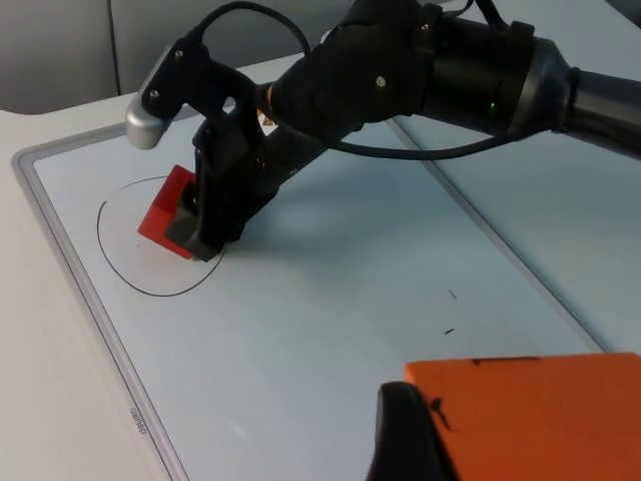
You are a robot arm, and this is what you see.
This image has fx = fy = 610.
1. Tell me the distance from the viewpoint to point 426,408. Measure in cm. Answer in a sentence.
The camera sees point 426,408 at a depth of 10 cm.
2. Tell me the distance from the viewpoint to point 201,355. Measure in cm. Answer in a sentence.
The camera sees point 201,355 at a depth of 50 cm.
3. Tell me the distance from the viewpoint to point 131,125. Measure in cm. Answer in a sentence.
The camera sees point 131,125 at a depth of 40 cm.
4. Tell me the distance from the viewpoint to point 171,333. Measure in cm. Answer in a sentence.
The camera sees point 171,333 at a depth of 51 cm.
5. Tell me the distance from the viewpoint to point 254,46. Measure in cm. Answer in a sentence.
The camera sees point 254,46 at a depth of 80 cm.
